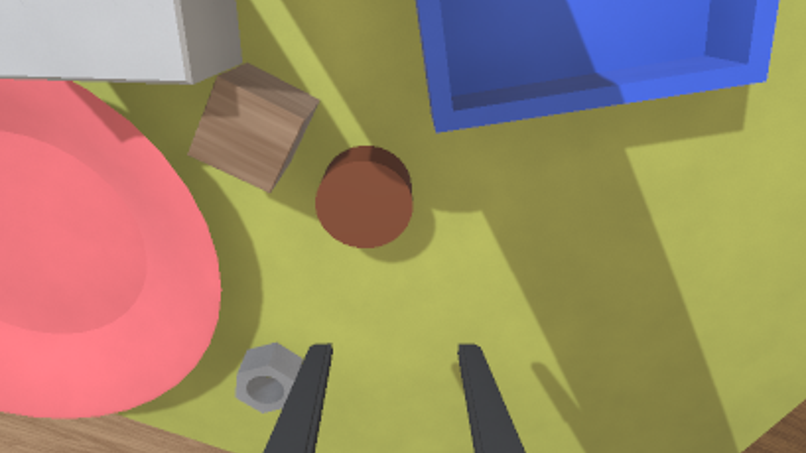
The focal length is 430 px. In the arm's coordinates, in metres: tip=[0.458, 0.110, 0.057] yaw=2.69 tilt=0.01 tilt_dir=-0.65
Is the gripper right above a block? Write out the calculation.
Block: at (253, 125)
Where the gripper would land: (397, 228)
Offset right in the picture ≈ -0.054 m
Offset up in the picture ≈ 0.052 m
Picture right, in the arm's axes = (cos(yaw), sin(yaw)) = (cos(2.69), sin(2.69)) = (-0.900, 0.436)
Picture up, in the arm's axes = (-sin(yaw), cos(yaw)) = (-0.436, -0.900)
Move = offset right × picture right + offset up × picture up = -0.054 × (-0.900, 0.436) + 0.052 × (-0.436, -0.900) = (0.026, -0.070) m
Goal = tip + move = (0.458, 0.110) + (0.026, -0.070) = (0.484, 0.040) m
Length of the move = √(0.026² + (-0.070)²) = 0.075 m
Lined up (within 0.02 m)? 0.075 ≥ 0.02, so no
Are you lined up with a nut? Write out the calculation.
Nut: at (267, 388)
Where the gripper would land: (397, 228)
Offset right in the picture ≈ -0.074 m
Offset up in the picture ≈ -0.116 m
Picture right, in the arm's axes = (cos(yaw), sin(yaw)) = (cos(2.69), sin(2.69)) = (-0.900, 0.436)
Picture up, in the arm's axes = (-sin(yaw), cos(yaw)) = (-0.436, -0.900)
Move = offset right × picture right + offset up × picture up = -0.074 × (-0.900, 0.436) + (-0.116) × (-0.436, -0.900) = (0.117, 0.072) m
Goal = tip + move = (0.458, 0.110) + (0.117, 0.072) = (0.575, 0.182) m
Length of the move = √(0.117² + 0.072²) = 0.137 m
Lined up (within 0.02 m)? 0.137 ≥ 0.02, so no
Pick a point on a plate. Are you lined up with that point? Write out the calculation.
Plate: at (14, 237)
Where the gripper would land: (397, 228)
Offset right in the picture ≈ -0.192 m
Offset up in the picture ≈ -0.017 m
Picture right, in the arm's axes = (cos(yaw), sin(yaw)) = (cos(2.69), sin(2.69)) = (-0.900, 0.436)
Picture up, in the arm's axes = (-sin(yaw), cos(yaw)) = (-0.436, -0.900)
Move = offset right × picture right + offset up × picture up = -0.192 × (-0.900, 0.436) + (-0.017) × (-0.436, -0.900) = (0.180, -0.068) m
Goal = tip + move = (0.458, 0.110) + (0.180, -0.068) = (0.638, 0.042) m
Length of the move = √(0.180² + (-0.068)²) = 0.192 m
Lined up (within 0.02 m)? 0.192 ≥ 0.02, so no
